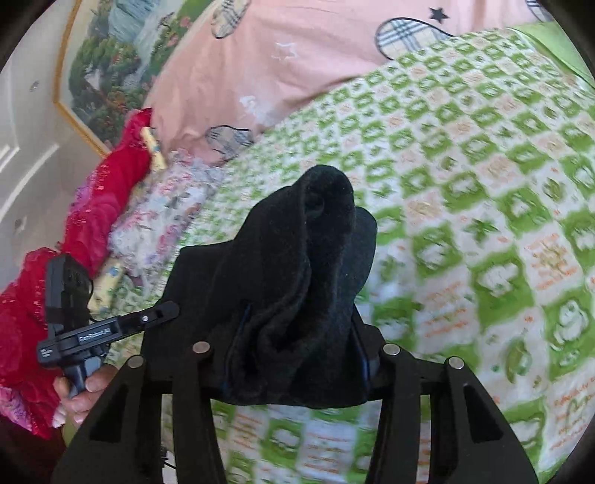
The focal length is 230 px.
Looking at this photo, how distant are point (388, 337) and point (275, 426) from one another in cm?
11.7

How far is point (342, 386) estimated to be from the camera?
0.280 ft

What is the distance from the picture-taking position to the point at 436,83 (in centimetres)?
24.3

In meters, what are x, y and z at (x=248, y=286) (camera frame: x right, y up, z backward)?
(-0.025, -0.022, -0.119)

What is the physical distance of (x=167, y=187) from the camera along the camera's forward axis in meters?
0.634

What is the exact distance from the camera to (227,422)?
6.64 inches

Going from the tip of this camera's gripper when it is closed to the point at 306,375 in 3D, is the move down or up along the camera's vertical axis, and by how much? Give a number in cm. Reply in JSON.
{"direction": "down", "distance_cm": 2.1}

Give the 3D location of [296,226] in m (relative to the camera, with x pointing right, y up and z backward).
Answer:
(0.001, 0.008, -0.103)

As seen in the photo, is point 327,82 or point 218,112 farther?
point 218,112

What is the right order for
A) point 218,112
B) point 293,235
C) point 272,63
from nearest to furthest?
point 293,235 → point 272,63 → point 218,112

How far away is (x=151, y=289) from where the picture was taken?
55.5 centimetres

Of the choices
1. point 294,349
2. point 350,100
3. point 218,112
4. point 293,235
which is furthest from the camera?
point 218,112

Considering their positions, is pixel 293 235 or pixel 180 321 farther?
pixel 180 321

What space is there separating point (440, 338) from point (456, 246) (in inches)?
2.61

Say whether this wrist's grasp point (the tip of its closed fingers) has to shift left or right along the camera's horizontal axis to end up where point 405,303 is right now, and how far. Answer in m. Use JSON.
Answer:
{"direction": "right", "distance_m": 0.079}

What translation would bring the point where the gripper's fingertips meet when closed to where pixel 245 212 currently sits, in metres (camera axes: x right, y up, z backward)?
(-0.096, 0.098, -0.299)

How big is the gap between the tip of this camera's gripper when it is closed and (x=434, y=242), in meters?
0.116

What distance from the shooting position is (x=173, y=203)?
2.031ft

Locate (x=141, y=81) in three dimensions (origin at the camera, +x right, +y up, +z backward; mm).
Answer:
(-719, 761, -678)

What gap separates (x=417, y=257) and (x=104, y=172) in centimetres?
85.1

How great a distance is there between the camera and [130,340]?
452 millimetres

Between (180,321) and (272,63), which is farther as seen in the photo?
(272,63)

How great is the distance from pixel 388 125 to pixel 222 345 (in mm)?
350

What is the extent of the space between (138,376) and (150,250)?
628 millimetres

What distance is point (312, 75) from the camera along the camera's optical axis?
404mm

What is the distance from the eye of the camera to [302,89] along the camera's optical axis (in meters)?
0.436

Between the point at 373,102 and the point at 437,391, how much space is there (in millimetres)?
415
